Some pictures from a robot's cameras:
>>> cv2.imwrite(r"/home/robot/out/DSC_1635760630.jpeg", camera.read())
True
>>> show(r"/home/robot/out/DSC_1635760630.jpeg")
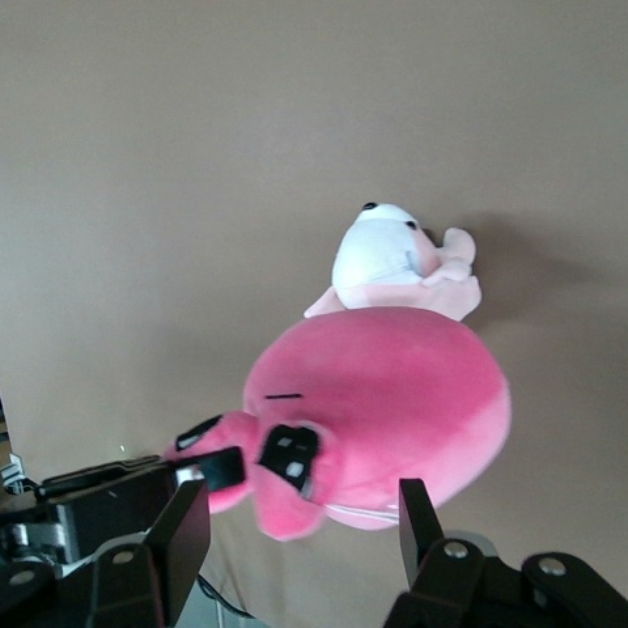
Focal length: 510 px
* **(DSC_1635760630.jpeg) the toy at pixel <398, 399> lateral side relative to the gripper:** Right.
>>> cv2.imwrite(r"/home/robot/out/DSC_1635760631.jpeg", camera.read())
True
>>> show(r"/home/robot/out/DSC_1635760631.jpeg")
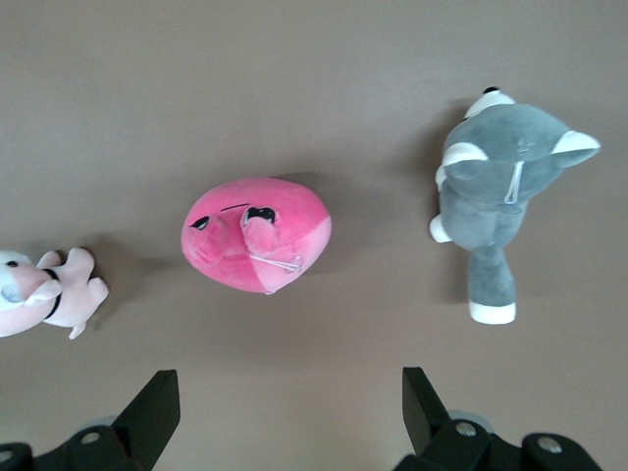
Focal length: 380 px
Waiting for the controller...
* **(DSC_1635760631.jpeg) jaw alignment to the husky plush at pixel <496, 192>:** Right by 19.6cm / up by 8.0cm.
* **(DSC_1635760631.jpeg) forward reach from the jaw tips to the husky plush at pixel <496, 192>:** 23.1cm.
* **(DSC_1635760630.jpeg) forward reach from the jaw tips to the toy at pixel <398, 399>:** 6.5cm.
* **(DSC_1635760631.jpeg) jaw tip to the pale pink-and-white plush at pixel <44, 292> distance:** 44.6cm.
